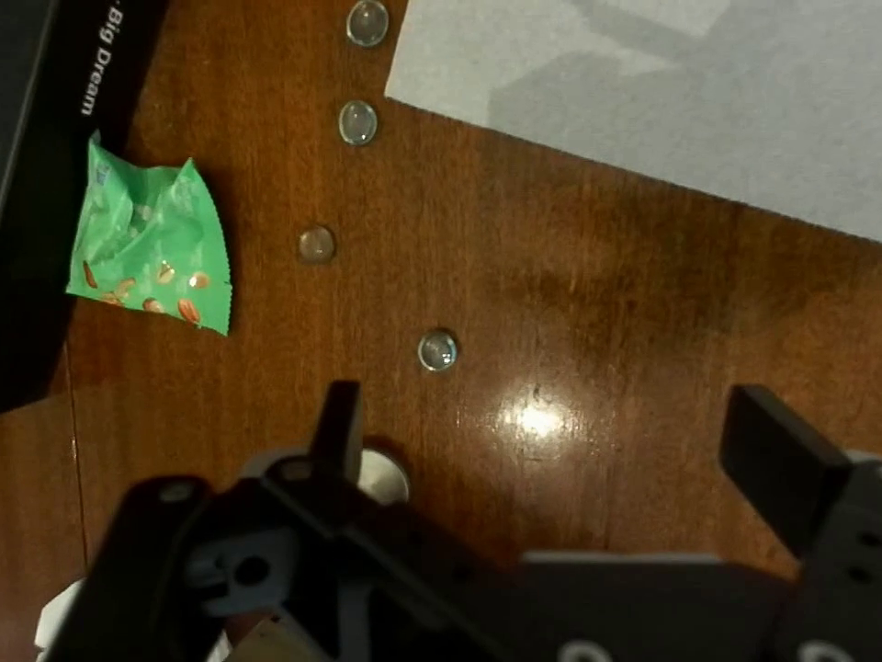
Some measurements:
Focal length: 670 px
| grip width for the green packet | 7.7 cm |
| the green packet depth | 32.5 cm |
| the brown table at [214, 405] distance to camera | 36.1 cm |
